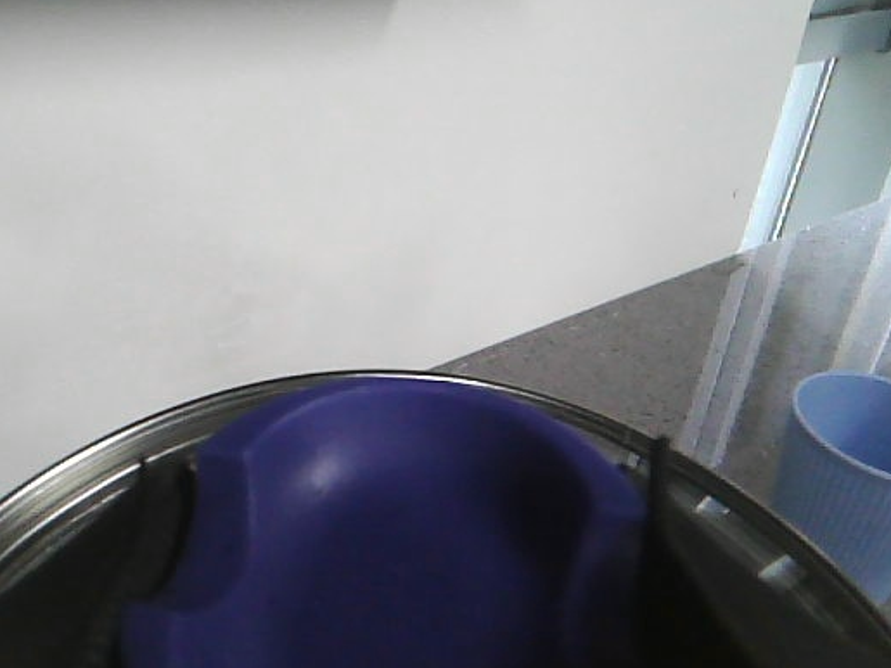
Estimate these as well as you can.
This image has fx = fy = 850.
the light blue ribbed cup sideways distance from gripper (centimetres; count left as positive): -20.6
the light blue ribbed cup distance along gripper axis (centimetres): 20.3
